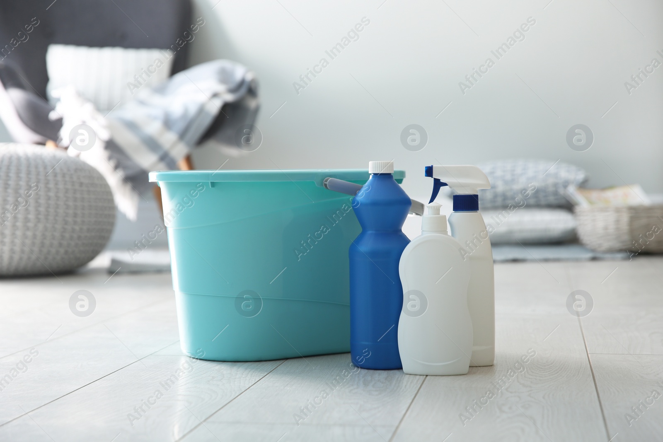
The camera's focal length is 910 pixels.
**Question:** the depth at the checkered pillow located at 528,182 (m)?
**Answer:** 2.93 meters

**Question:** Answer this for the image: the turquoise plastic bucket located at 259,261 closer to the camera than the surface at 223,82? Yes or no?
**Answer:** yes

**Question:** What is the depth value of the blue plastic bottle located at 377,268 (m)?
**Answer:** 1.25 meters

